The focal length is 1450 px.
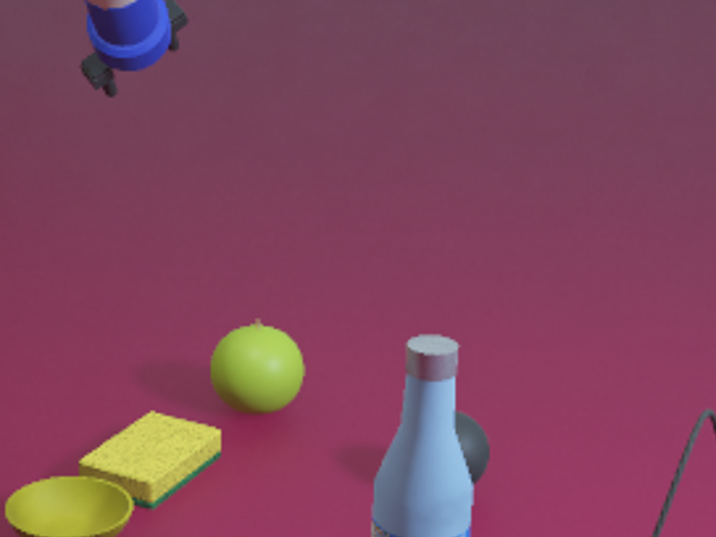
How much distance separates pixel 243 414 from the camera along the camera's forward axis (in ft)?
4.281

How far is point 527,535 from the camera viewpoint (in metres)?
1.125

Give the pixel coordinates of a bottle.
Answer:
(419,535)

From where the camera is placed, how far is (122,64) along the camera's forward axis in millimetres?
1344

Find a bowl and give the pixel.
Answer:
(69, 514)

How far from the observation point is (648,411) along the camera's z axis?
135.0cm
